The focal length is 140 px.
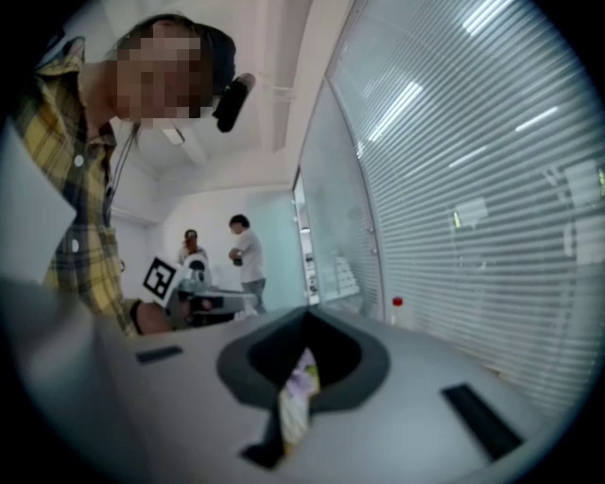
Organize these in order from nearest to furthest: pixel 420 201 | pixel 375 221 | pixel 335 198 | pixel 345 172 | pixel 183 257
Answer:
pixel 420 201, pixel 375 221, pixel 345 172, pixel 335 198, pixel 183 257

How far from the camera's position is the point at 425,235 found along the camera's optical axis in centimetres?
35.5

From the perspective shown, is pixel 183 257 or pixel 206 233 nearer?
pixel 183 257

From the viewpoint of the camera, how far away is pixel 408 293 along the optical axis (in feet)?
1.408

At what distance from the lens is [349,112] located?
594 mm

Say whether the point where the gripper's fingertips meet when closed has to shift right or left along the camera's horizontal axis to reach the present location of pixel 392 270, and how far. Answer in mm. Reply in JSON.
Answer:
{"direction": "right", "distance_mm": 356}

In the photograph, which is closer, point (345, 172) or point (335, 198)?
point (345, 172)

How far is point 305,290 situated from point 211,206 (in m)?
2.333

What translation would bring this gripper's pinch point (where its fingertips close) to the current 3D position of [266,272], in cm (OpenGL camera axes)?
(-68.0, -55.4, -228.6)

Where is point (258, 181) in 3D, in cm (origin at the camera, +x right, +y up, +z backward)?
(-92.6, 113.0, -261.7)

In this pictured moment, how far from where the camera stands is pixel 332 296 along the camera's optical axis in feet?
3.950

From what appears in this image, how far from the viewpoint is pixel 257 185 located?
2.511 m

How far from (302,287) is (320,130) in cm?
234.6

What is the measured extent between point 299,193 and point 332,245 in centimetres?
182.1

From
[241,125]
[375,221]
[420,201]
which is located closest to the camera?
[420,201]

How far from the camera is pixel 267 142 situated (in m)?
2.450

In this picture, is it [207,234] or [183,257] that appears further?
[207,234]

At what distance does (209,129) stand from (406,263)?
323.4 cm

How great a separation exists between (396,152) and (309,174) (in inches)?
43.61

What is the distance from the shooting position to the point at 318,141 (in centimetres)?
106.8

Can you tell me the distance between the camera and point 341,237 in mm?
910

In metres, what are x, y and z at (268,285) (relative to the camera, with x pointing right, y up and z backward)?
(-0.642, -0.845, -2.385)

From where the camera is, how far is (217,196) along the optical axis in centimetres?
233.0

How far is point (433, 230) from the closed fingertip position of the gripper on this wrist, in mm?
444

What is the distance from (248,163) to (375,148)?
2.841 meters

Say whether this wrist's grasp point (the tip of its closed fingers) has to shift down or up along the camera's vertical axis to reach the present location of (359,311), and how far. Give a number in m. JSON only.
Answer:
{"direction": "down", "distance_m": 0.386}

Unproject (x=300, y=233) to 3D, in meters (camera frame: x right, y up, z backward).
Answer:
(-0.095, 0.076, -2.574)
